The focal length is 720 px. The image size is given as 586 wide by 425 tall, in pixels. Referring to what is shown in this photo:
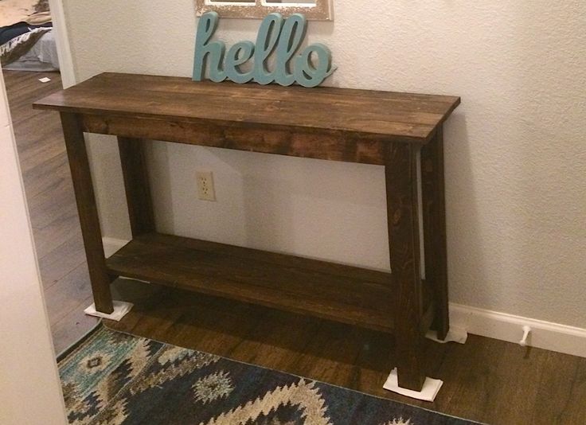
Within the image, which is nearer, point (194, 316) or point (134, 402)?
point (134, 402)

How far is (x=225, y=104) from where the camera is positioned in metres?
2.02

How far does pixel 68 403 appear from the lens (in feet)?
6.75

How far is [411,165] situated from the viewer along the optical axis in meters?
1.75

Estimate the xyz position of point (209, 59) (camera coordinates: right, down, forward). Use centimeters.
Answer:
(-26, -47, 223)

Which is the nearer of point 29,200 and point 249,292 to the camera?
point 249,292

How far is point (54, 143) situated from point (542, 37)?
2.97 metres

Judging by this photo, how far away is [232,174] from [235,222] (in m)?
0.18

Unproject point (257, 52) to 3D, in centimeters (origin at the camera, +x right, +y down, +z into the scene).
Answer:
(-10, -47, 214)

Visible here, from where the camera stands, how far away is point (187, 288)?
2.27 m

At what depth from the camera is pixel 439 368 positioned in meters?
2.11

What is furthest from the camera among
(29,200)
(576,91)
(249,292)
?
(29,200)

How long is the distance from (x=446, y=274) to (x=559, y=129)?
20.8 inches

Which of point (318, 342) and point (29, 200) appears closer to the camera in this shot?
point (318, 342)

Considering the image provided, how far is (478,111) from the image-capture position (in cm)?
197

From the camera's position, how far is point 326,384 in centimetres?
206

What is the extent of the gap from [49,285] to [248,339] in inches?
33.8

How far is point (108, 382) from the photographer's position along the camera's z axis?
6.99 feet

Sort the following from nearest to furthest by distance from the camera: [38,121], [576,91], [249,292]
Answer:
[576,91] → [249,292] → [38,121]

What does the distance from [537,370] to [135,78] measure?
5.00 ft

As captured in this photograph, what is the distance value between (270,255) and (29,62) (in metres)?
3.94

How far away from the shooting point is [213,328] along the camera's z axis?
2.36 meters

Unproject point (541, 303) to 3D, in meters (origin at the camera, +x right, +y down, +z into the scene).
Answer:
(0.73, 0.27, 2.12)
